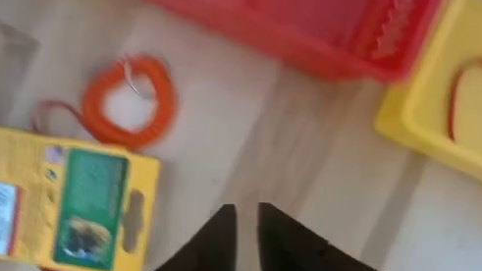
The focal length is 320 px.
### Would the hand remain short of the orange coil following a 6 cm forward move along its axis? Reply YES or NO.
YES

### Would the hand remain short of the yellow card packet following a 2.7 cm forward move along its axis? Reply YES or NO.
YES

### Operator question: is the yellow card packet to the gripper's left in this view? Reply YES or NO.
YES

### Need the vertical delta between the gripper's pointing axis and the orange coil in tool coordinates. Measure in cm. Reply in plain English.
Estimate: 2.6 cm up.

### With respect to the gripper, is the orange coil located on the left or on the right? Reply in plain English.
I'm going with left.

